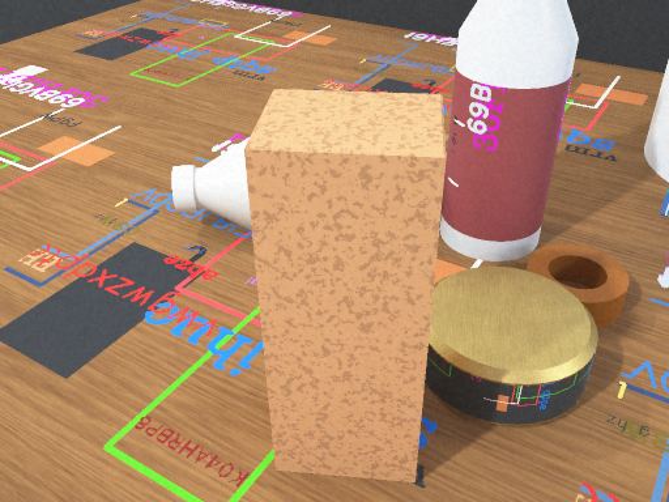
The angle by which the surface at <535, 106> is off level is 90 deg.
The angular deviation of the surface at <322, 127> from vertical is 90 deg.
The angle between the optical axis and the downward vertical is 55 deg.
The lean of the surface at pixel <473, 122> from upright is 0 deg.
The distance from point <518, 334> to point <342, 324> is 110 mm.
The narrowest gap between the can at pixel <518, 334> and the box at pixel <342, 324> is 7 mm.
